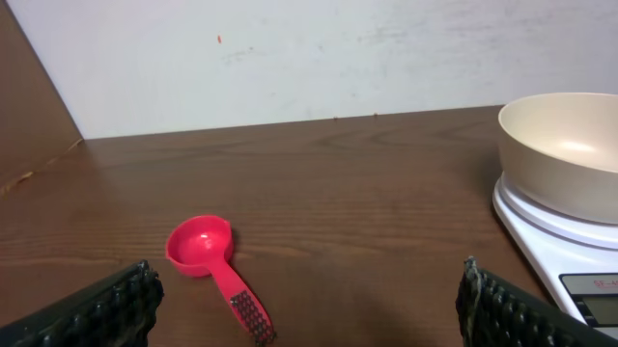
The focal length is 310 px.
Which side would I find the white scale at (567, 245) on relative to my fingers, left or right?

right

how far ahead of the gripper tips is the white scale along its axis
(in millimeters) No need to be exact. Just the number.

143

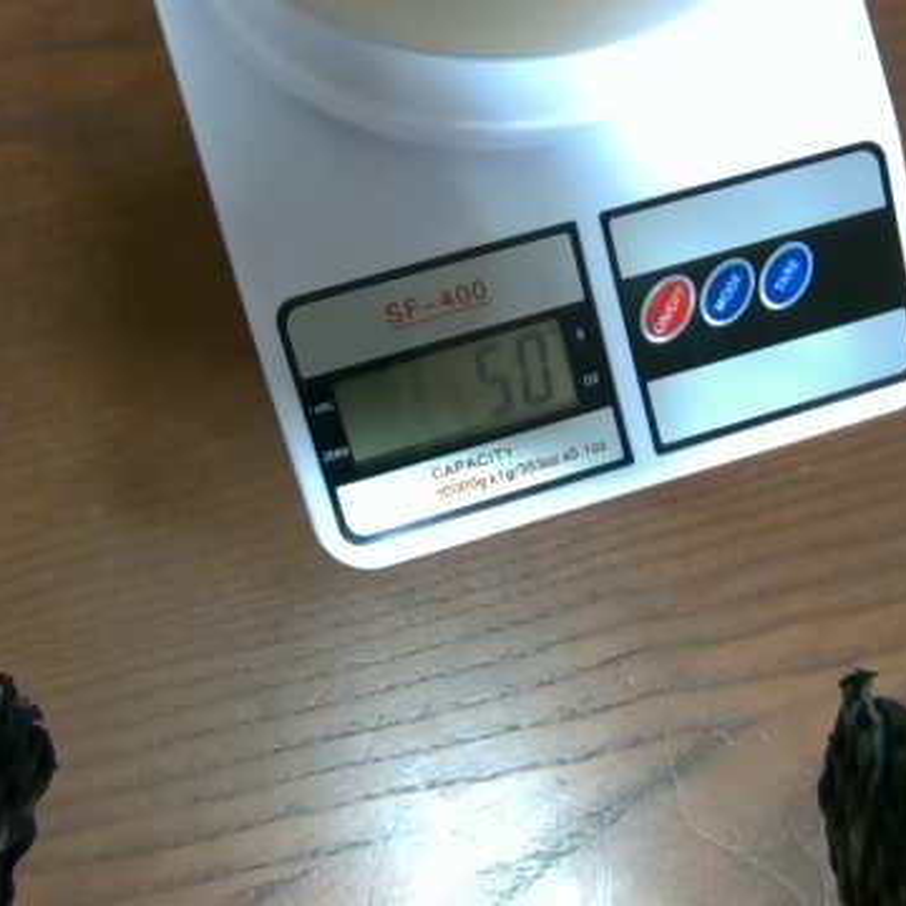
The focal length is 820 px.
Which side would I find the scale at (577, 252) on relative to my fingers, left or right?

right

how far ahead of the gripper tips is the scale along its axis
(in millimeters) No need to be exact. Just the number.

107

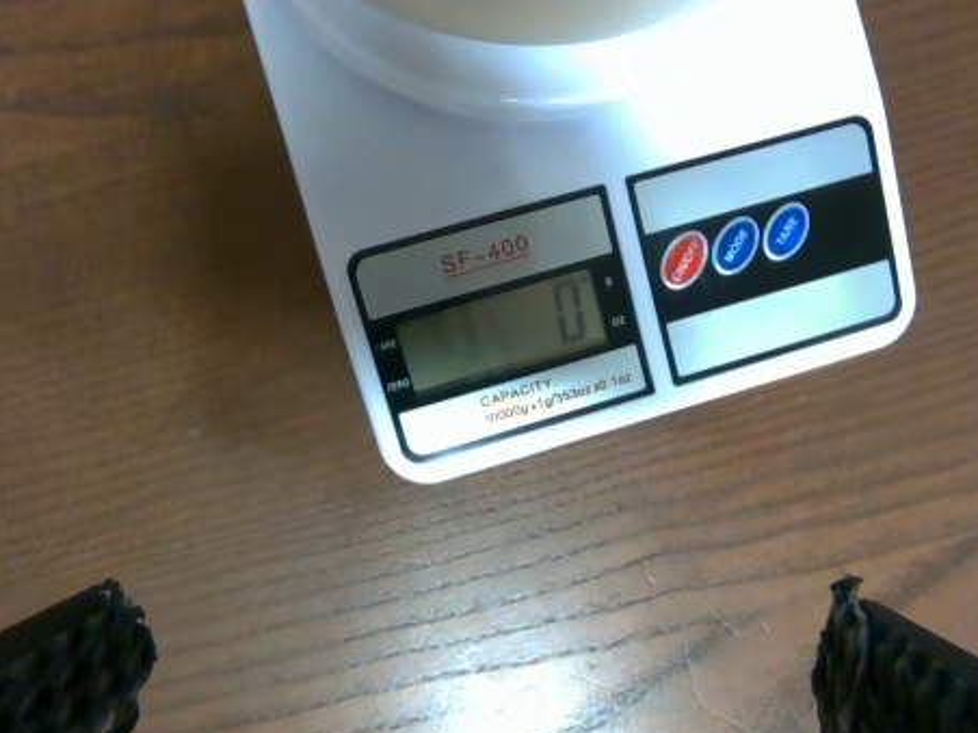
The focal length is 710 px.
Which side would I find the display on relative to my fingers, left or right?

right

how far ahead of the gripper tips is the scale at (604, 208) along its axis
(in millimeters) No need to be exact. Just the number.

111

